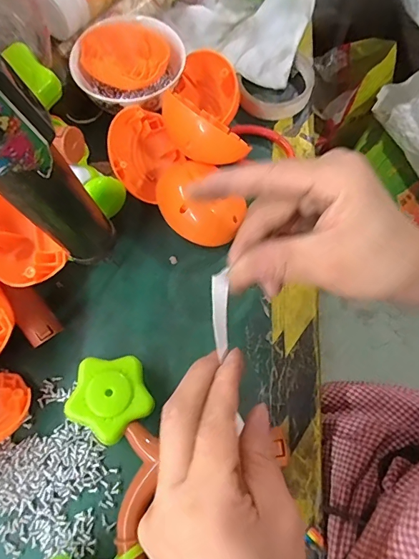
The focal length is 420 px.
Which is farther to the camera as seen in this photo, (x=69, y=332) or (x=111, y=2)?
(x=111, y=2)

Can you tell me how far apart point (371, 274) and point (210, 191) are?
0.09 meters

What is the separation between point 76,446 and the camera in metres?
0.35

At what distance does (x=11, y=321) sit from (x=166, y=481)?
0.21 meters

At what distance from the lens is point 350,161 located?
20.0 centimetres

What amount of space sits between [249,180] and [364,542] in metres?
0.26

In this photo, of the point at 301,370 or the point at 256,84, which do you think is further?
the point at 256,84

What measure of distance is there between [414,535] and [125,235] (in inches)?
12.37

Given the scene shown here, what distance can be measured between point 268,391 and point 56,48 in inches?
15.81

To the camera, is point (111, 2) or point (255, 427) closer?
point (255, 427)

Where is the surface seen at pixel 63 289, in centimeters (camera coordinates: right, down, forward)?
(-14.1, 1.0, 40.2)

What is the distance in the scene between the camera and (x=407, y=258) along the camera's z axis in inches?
8.61

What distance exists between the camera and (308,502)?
337 mm

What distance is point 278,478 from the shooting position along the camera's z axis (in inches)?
7.83

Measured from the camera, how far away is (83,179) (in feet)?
1.20

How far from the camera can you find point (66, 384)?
37.1cm

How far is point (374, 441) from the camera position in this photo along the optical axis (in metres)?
0.35

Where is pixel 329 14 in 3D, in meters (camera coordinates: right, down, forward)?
(0.269, -0.595, 0.938)

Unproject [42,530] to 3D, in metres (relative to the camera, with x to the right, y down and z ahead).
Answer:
(-0.133, 0.200, 0.333)

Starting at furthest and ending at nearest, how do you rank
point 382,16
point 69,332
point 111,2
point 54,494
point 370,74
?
1. point 382,16
2. point 370,74
3. point 111,2
4. point 69,332
5. point 54,494

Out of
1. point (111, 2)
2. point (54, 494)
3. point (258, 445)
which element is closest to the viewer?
point (258, 445)

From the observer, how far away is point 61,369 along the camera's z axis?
1.238 ft

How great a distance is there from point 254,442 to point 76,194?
188 millimetres
